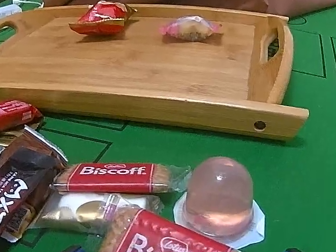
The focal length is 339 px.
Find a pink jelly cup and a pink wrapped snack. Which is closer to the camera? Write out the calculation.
Pink jelly cup: pixel (220, 197), depth ≈ 16.1 cm
Pink wrapped snack: pixel (191, 29), depth ≈ 34.1 cm
Comparison: 16.1 < 34.1
Closer to the camera: pink jelly cup
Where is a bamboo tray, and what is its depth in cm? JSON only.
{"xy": [144, 80], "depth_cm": 28.2}
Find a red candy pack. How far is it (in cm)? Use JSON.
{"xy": [100, 19], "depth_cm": 34.5}
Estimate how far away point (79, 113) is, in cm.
25.3
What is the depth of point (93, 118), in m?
0.26
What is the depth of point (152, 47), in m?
0.34
